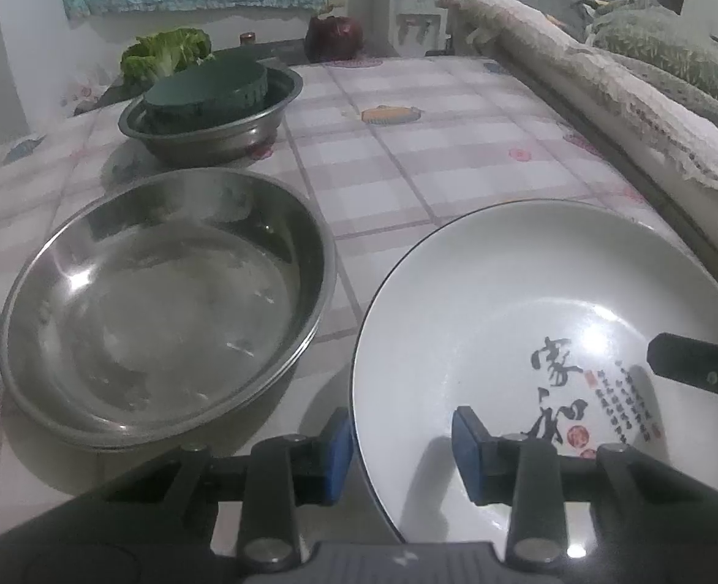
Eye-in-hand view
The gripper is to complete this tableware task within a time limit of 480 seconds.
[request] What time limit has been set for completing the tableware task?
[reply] The time limit for the task is 480 seconds.
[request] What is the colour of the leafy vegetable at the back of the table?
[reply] Light green
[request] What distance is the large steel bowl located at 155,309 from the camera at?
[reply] That's 24.8 centimetres.
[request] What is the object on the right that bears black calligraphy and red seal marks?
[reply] A plate
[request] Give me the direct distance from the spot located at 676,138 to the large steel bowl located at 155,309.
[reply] Close to 46.3 centimetres.
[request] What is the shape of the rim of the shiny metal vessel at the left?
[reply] The rim of the metal vessel is round.
